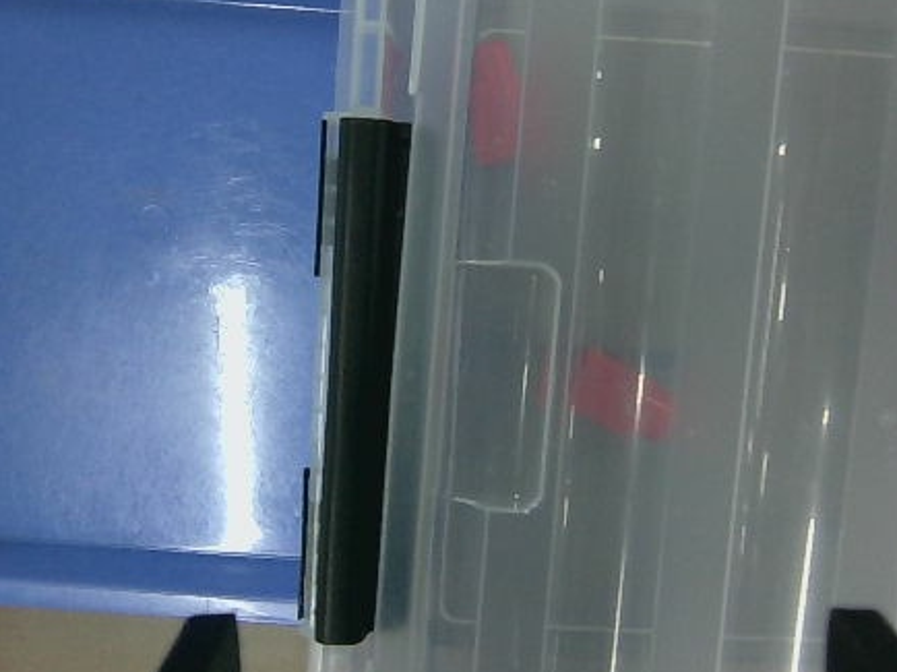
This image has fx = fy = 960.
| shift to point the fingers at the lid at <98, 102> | Left 19.8 centimeters and up 11.1 centimeters. |
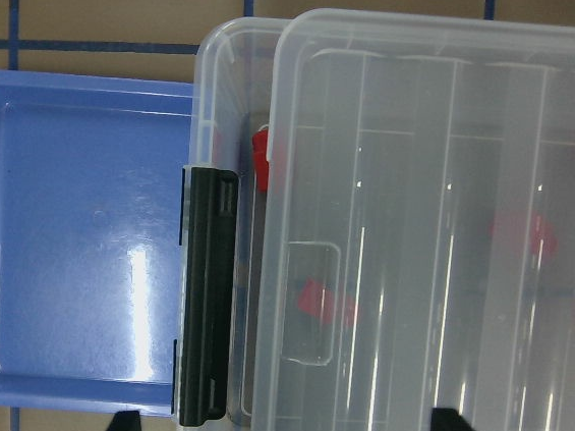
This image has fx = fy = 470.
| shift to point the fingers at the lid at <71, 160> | Left 19.9 centimeters and up 10.9 centimeters. |
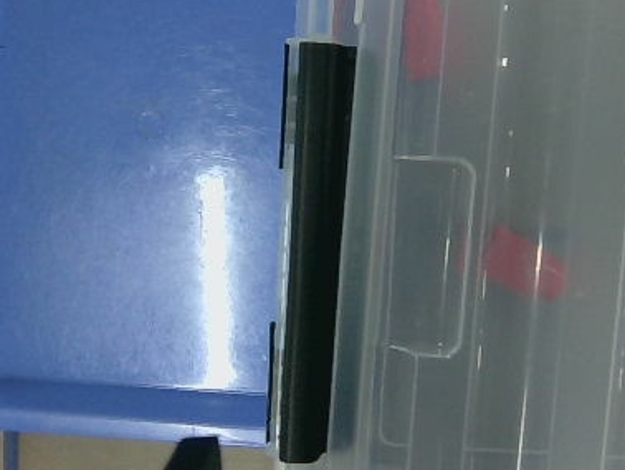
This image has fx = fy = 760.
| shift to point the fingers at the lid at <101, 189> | Left 20.5 centimeters and up 0.8 centimeters. |
